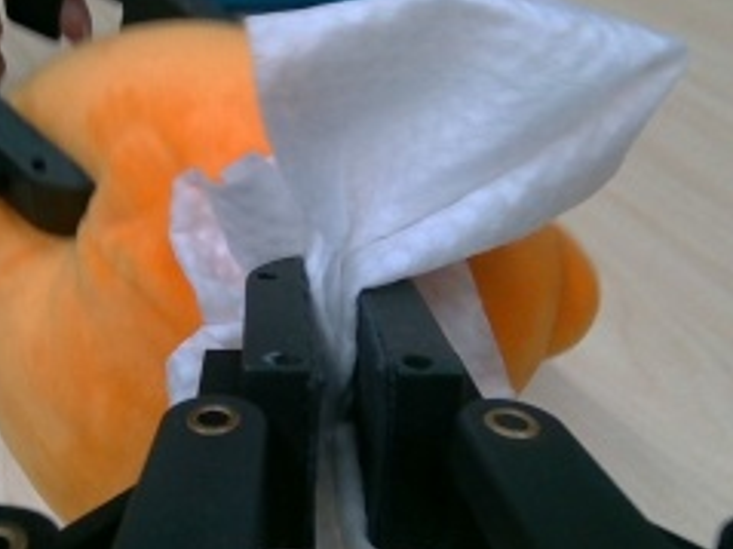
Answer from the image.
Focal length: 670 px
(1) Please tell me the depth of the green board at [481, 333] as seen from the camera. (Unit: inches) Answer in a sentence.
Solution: This image doesn't seem to have a green board in it.
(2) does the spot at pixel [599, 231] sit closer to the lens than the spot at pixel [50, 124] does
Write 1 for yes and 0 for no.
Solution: 0
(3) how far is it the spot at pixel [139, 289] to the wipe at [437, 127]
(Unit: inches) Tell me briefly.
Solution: 2.0 inches
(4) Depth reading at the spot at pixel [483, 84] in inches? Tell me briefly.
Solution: About 3.9 inches.
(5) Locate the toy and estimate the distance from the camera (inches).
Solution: [99, 295], 4.1 inches
